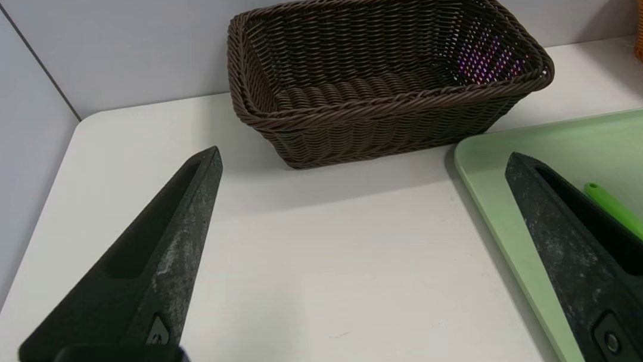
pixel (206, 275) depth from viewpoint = 339 millimetres
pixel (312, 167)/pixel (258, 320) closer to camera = Pixel (258, 320)
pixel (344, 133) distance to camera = 358 millimetres
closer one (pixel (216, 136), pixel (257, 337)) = Pixel (257, 337)
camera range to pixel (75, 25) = 421 millimetres
